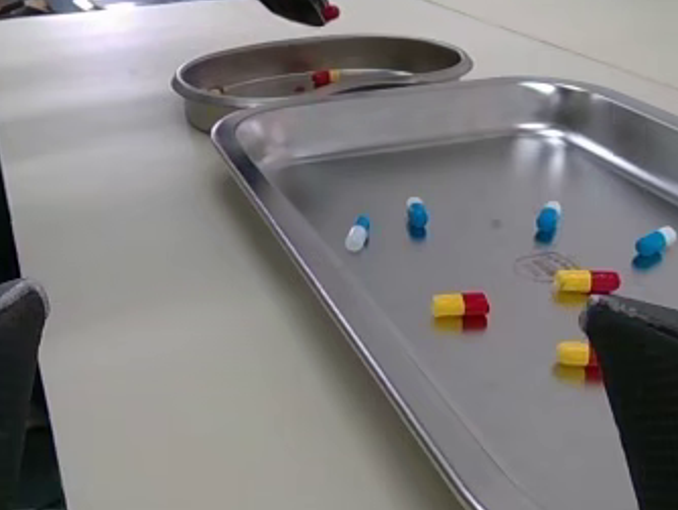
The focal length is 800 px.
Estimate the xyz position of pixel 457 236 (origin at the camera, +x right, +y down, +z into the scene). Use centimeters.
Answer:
(4.7, -0.7, 33.0)

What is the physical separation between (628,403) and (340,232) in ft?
0.77

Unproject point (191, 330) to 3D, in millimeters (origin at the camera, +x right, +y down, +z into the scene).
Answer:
(-53, 27, 277)

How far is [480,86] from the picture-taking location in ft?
1.36

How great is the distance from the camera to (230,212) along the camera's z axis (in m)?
0.36

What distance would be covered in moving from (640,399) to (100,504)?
0.15m

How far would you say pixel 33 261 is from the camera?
31.7 cm

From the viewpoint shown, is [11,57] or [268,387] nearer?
[268,387]

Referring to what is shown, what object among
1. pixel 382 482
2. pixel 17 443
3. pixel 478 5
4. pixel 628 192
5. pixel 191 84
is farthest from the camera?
pixel 478 5

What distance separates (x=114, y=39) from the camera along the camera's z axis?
0.64 metres

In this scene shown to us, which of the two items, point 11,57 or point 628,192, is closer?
point 628,192

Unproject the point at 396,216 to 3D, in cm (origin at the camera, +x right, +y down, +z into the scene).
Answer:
(2.4, -1.6, 34.4)

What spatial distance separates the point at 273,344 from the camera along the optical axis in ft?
0.89

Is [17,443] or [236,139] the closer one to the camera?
[17,443]

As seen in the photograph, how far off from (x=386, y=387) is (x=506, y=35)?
50.5 centimetres

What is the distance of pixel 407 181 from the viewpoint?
14.78 inches

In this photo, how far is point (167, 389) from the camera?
24.7cm

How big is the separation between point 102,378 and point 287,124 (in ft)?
0.58

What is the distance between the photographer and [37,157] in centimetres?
41.6

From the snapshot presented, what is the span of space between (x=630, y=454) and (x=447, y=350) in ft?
0.53

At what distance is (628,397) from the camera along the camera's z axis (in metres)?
0.10

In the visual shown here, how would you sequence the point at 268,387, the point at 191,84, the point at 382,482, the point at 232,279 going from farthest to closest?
the point at 191,84
the point at 232,279
the point at 268,387
the point at 382,482

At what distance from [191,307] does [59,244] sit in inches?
3.21
